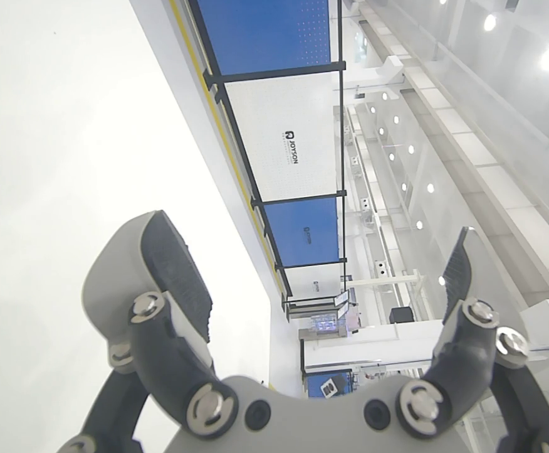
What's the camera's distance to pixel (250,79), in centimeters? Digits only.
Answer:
221.0
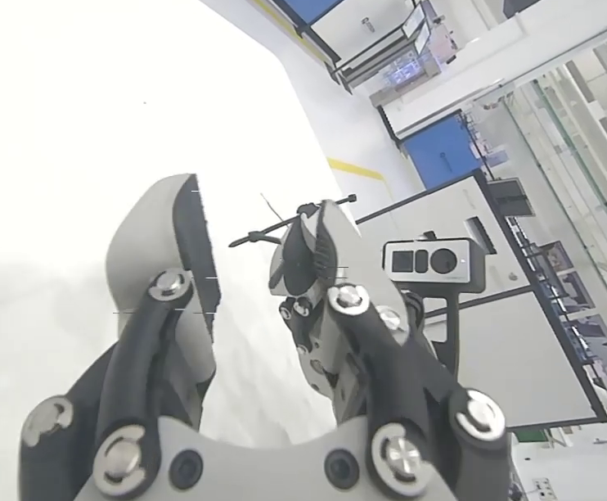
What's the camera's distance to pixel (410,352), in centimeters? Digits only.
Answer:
8.4
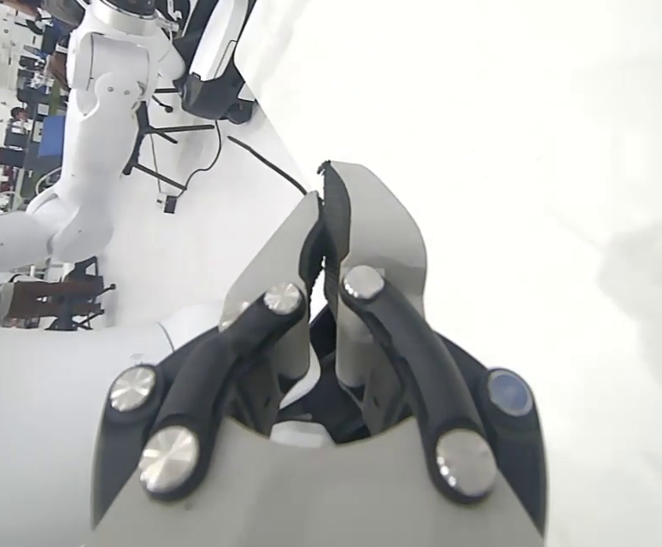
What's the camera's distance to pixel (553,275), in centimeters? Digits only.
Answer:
25.5
